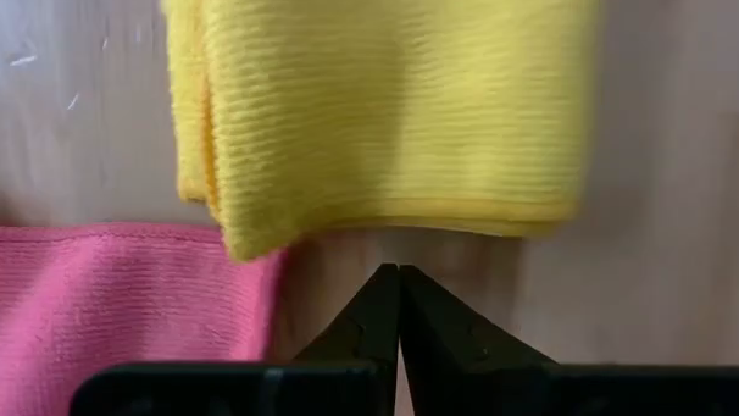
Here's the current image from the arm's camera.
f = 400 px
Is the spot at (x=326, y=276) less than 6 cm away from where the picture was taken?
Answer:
No.
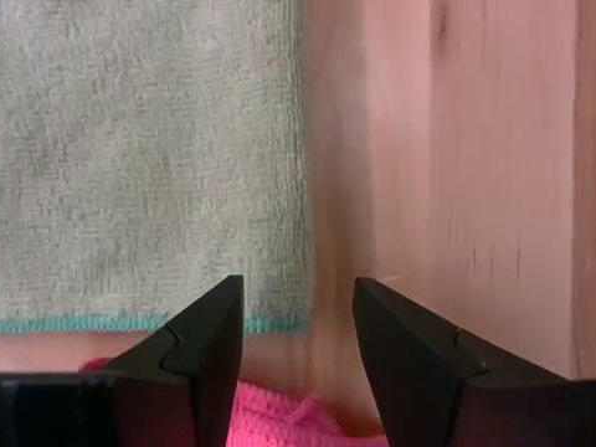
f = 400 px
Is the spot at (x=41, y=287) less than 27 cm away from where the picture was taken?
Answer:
Yes.
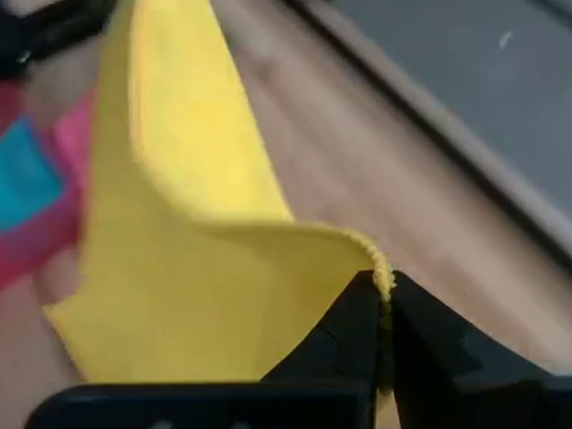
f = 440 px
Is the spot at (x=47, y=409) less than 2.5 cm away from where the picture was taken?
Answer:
No.
